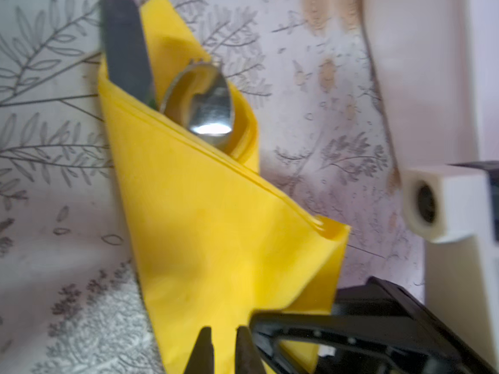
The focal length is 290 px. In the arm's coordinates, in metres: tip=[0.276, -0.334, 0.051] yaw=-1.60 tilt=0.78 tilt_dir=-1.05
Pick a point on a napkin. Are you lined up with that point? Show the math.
Napkin: pixel (218, 227)
Where the gripper would land if lowered vertically: (169, 301)
Offset right in the picture ≈ 0.017 m
Offset up in the picture ≈ 0.029 m
Picture right, in the arm's axes = (cos(yaw), sin(yaw)) = (cos(-1.60), sin(-1.60)) = (-0.029, -1.000)
Picture up, in the arm's axes = (-sin(yaw), cos(yaw)) = (1.000, -0.029)
Move = offset right × picture right + offset up × picture up = 0.017 × (-0.029, -1.000) + 0.029 × (1.000, -0.029) = (0.029, -0.018) m
Target = tip + move = (0.276, -0.334) + (0.029, -0.018) = (0.305, -0.352) m
Length of the move = √(0.029² + (-0.018)²) = 0.034 m
Lined up (within 0.02 m)? 0.034 ≥ 0.02, so no
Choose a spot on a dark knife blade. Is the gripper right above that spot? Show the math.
Dark knife blade: pixel (125, 45)
Where the gripper would land if lowered vertically: (169, 301)
Offset right in the picture ≈ -0.017 m
Offset up in the picture ≈ 0.093 m
Picture right, in the arm's axes = (cos(yaw), sin(yaw)) = (cos(-1.60), sin(-1.60)) = (-0.029, -1.000)
Picture up, in the arm's axes = (-sin(yaw), cos(yaw)) = (1.000, -0.029)
Move = offset right × picture right + offset up × picture up = -0.017 × (-0.029, -1.000) + 0.093 × (1.000, -0.029) = (0.093, 0.014) m
Target = tip + move = (0.276, -0.334) + (0.093, 0.014) = (0.369, -0.320) m
Length of the move = √(0.093² + 0.014²) = 0.094 m
Lined up (within 0.02 m)? 0.094 ≥ 0.02, so no
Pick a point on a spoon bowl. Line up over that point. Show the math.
Spoon bowl: pixel (205, 107)
Where the gripper would land if lowered vertically: (169, 301)
Offset right in the picture ≈ 0.007 m
Offset up in the picture ≈ 0.073 m
Picture right, in the arm's axes = (cos(yaw), sin(yaw)) = (cos(-1.60), sin(-1.60)) = (-0.029, -1.000)
Picture up, in the arm's axes = (-sin(yaw), cos(yaw)) = (1.000, -0.029)
Move = offset right × picture right + offset up × picture up = 0.007 × (-0.029, -1.000) + 0.073 × (1.000, -0.029) = (0.073, -0.009) m
Target = tip + move = (0.276, -0.334) + (0.073, -0.009) = (0.349, -0.343) m
Length of the move = √(0.073² + (-0.009)²) = 0.074 m
Lined up to begin with (within 0.02 m)? 0.074 ≥ 0.02, so no
